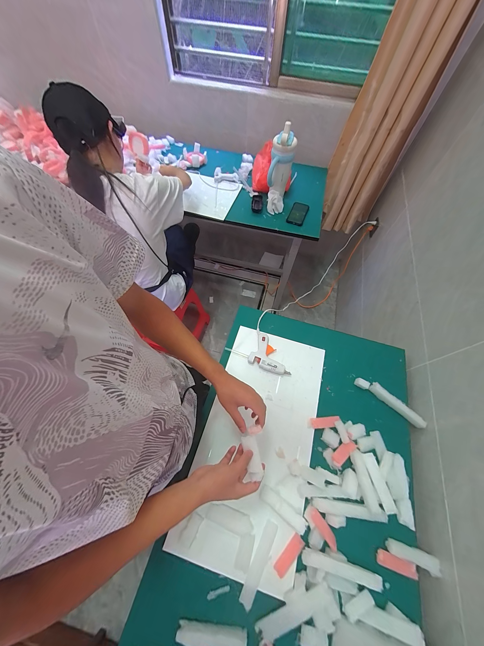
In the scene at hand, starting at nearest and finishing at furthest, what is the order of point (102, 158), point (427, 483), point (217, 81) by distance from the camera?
point (427, 483)
point (102, 158)
point (217, 81)

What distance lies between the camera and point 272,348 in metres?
0.71

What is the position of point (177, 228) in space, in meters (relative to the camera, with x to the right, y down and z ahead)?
(-0.358, -0.521, 1.188)

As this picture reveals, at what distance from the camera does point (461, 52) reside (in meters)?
0.86

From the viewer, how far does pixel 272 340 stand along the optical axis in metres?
0.74

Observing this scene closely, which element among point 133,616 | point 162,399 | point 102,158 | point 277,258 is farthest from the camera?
point 277,258

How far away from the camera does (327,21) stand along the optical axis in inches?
40.66

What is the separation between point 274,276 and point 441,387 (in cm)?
140.6

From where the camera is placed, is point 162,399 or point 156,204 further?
point 156,204

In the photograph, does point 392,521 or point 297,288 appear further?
point 297,288

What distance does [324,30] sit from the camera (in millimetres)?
1064

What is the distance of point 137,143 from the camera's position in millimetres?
1023

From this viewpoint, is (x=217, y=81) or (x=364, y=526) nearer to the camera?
(x=364, y=526)

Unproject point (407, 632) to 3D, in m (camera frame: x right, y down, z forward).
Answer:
(0.329, 0.615, 0.427)

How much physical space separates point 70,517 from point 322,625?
1.927 feet

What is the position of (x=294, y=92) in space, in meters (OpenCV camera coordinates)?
(0.293, -1.275, 1.189)

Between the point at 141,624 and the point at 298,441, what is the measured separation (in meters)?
0.51

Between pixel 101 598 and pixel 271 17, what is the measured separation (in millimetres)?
2799

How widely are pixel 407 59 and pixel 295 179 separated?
589 millimetres

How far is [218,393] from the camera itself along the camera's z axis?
46.7cm

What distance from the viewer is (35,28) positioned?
1.13 m

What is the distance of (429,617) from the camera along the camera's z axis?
46.3 centimetres

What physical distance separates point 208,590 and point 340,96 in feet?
6.60
